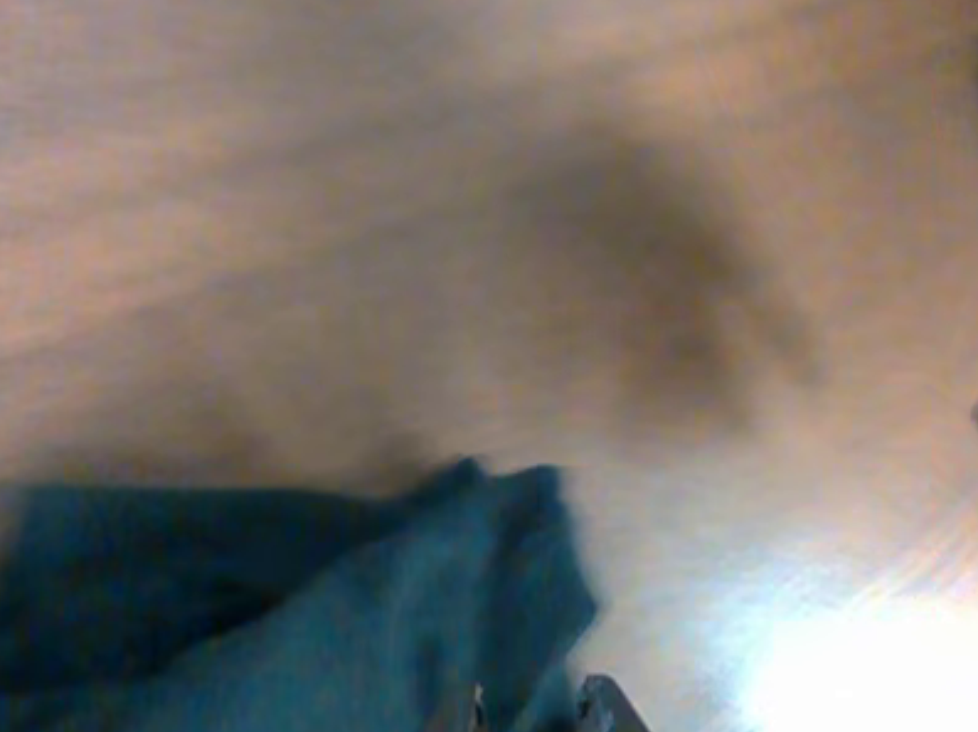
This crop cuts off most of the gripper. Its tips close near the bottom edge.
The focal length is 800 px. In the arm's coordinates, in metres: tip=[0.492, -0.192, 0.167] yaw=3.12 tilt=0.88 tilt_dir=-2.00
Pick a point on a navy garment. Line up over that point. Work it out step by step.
Navy garment: at (222, 651)
Going straight down, the gripper lands at: (292, 708)
Error right in the image ≈ -0.021 m
Error up in the image ≈ 0.015 m
Image right, in the arm's axes = (cos(yaw), sin(yaw)) = (cos(3.12), sin(3.12)) = (-1.000, 0.022)
Image up, in the arm's axes = (-sin(yaw), cos(yaw)) = (-0.022, -1.000)
Move = error right · image right + error up · image up = -0.021 · (-1.000, 0.022) + 0.015 · (-0.022, -1.000) = (0.021, -0.015) m
Goal = tip + move = (0.492, -0.192) + (0.021, -0.015) = (0.513, -0.207) m
Length of the move = √(0.021² + (-0.015)²) = 0.026 m
Lined up before moving (within 0.02 m)? 0.026 ≥ 0.02, so no
